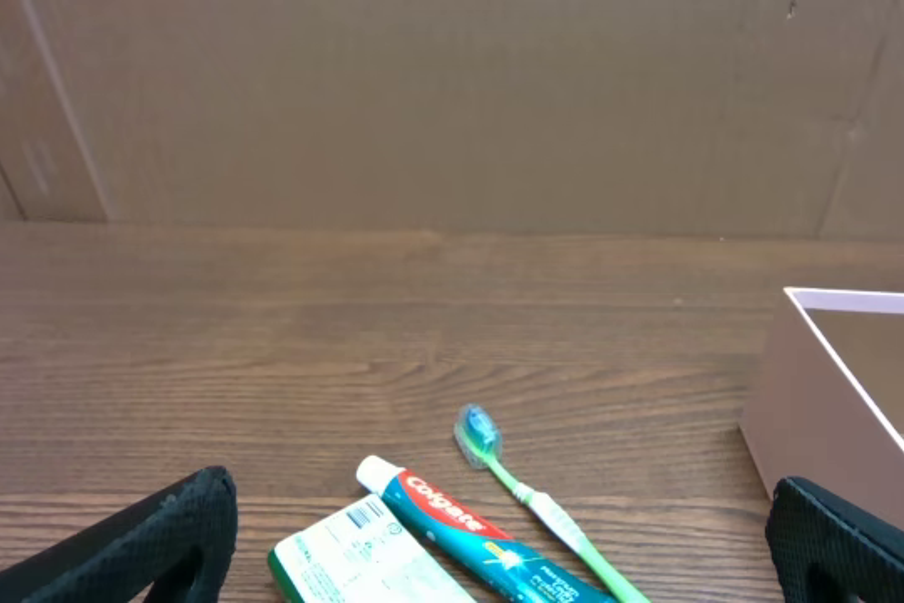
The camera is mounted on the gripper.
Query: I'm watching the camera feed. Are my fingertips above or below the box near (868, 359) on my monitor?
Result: Below
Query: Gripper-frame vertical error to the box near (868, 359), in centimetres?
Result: 10.0 centimetres down
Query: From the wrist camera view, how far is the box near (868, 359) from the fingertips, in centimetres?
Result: 31.5 centimetres
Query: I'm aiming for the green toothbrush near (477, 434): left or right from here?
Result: Left
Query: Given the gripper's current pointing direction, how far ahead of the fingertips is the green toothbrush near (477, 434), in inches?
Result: 7.2 inches
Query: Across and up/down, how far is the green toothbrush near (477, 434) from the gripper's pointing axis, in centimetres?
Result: 1.6 centimetres left / 13.8 centimetres down
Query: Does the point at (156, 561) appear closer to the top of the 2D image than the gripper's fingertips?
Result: No
